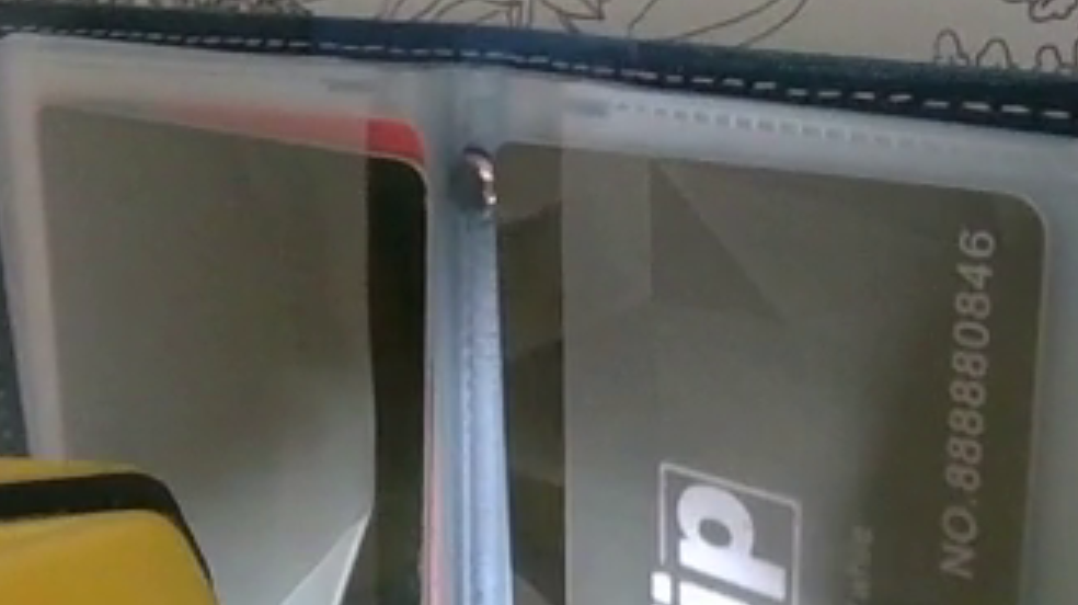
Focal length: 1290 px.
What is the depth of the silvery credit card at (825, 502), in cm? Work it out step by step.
Real size ≈ 4.7 cm
Endpoints: (520, 480), (1025, 517)
Size in pixels = √((1025 - 520)² + (517 - 480)²) = 506 px
Distance = focal length · real size / size in pixels = 1290 · 4.7 / 506 = 12.0 cm
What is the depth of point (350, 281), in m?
0.13
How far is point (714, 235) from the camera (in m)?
0.11
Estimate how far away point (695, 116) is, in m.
0.11
